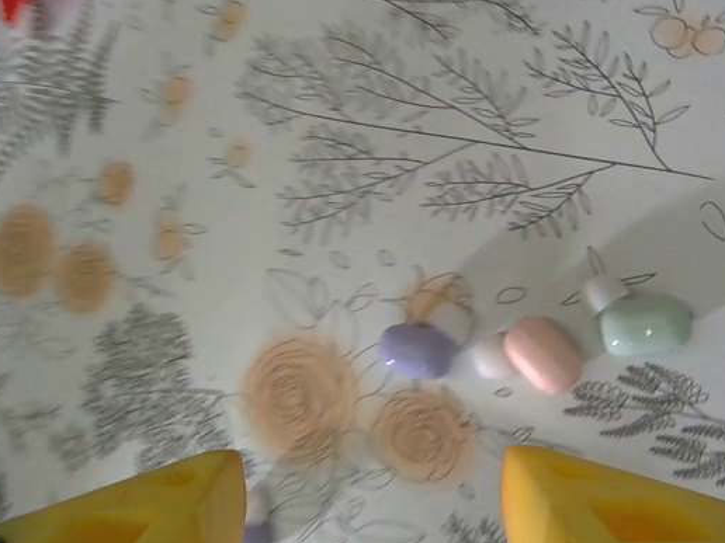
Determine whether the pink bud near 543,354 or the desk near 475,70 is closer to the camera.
the pink bud
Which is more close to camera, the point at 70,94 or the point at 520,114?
the point at 520,114
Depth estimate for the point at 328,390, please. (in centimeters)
approximately 17.4 centimetres
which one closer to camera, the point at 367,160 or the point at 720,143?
the point at 720,143
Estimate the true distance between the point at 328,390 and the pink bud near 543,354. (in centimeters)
approximately 6.9 centimetres
